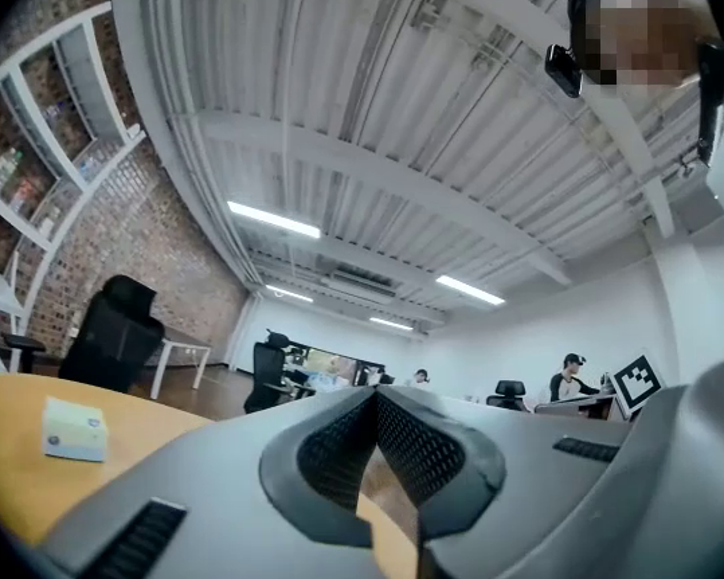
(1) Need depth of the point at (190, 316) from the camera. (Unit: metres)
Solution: 2.93
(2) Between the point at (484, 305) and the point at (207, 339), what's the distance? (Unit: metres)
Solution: 5.54
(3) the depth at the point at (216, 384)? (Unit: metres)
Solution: 2.94
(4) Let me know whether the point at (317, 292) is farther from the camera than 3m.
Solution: yes
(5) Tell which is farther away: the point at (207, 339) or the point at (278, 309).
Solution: point at (278, 309)
